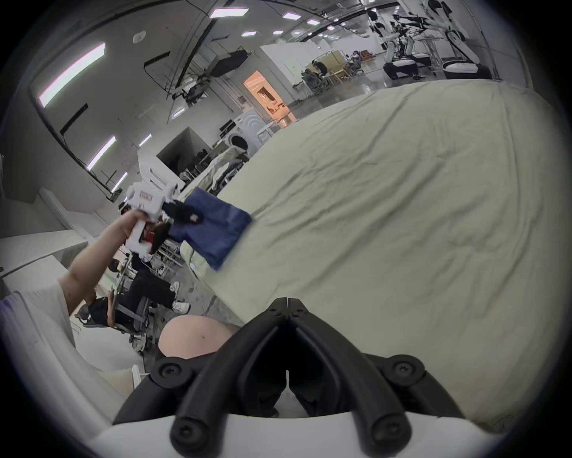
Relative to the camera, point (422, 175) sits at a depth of 21.3 cm.
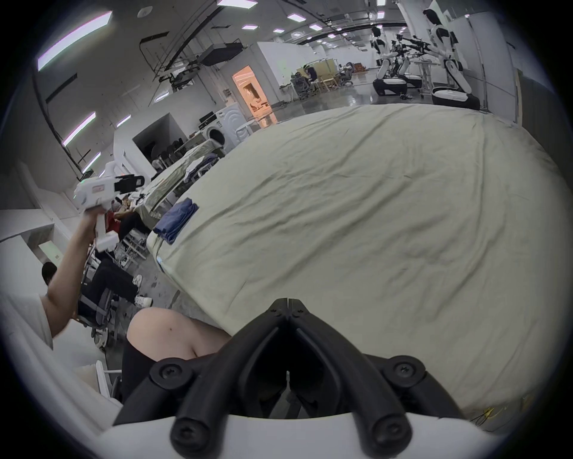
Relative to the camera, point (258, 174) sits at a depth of 55.9 cm.
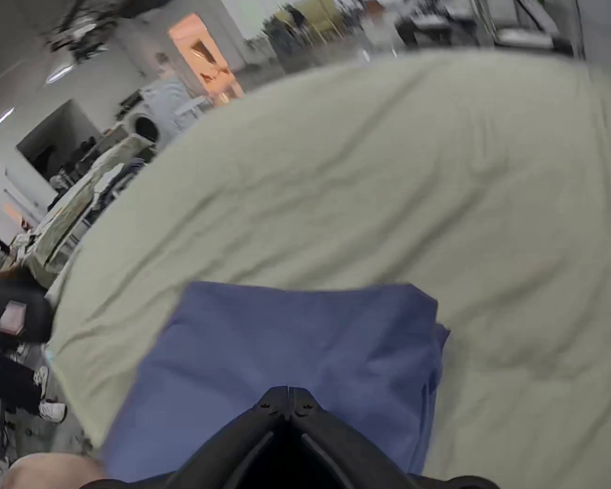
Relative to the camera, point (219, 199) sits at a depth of 37.7 cm.
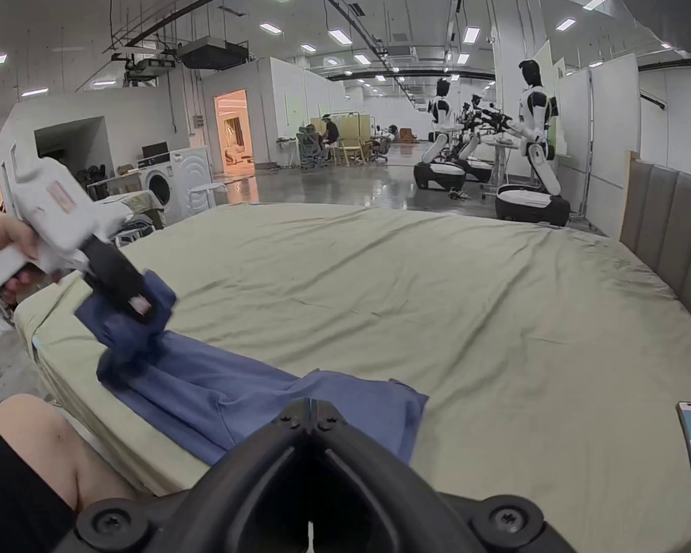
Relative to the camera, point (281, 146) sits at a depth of 698.4 cm.
